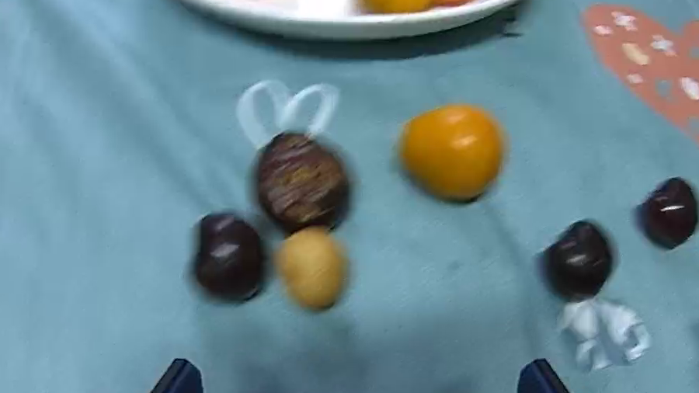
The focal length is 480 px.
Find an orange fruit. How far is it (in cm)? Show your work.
Location: (452, 151)
Edges: (398, 153), (505, 153)
Size in the image = 505 - 398 = 107 px
Physical size: about 4.2 cm
Depth = focal length * physical size / size in the image = 480 * 4.2 / 107 = 18.8 cm
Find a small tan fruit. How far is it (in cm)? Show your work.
Location: (314, 268)
Edges: (295, 233), (334, 303)
Size in the image = sqrt((334 - 295)^2 + (303 - 233)^2) = 80 px
Physical size: about 2.8 cm
Depth = focal length * physical size / size in the image = 480 * 2.8 / 80 = 16.8 cm
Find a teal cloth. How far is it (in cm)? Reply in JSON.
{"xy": [48, 179], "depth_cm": 19.1}
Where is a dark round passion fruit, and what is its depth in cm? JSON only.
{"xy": [302, 180], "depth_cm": 17.8}
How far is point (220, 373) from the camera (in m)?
0.162
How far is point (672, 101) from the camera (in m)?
0.235
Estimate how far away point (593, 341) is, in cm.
17.4
